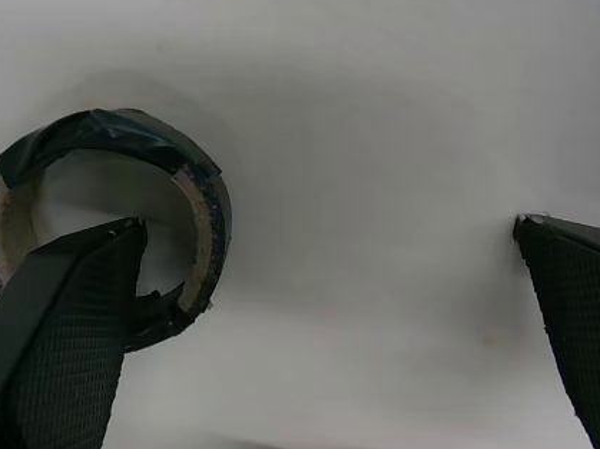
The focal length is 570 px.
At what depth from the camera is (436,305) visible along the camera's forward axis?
0.352 ft

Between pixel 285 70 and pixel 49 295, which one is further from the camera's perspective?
pixel 285 70

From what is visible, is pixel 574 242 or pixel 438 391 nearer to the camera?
pixel 574 242

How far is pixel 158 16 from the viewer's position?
9.0cm

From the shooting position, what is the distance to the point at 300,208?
0.101 meters

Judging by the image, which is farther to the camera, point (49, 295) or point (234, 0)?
point (234, 0)

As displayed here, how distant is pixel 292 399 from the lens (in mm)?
116

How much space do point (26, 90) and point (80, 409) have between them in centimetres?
5.5

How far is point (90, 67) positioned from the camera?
0.093 meters

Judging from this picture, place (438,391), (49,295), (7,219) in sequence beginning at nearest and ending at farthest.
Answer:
(49,295)
(7,219)
(438,391)

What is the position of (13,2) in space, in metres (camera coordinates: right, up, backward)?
(-0.048, 0.037, -0.090)

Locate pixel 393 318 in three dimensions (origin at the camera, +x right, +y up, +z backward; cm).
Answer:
(1.8, -1.8, -10.9)

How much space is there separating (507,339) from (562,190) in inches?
1.18

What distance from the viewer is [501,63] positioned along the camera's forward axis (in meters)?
0.092

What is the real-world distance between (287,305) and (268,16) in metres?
0.053

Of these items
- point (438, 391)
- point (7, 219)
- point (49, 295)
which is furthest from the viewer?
point (438, 391)

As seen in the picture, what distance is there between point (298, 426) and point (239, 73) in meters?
0.072

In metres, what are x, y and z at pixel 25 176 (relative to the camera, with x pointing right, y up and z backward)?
(-0.042, 0.007, -0.085)

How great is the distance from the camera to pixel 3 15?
9.1cm

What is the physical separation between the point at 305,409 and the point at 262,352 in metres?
0.016

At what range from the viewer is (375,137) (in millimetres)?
97

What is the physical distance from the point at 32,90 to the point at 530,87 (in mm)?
85

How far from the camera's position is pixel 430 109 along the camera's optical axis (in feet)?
0.312
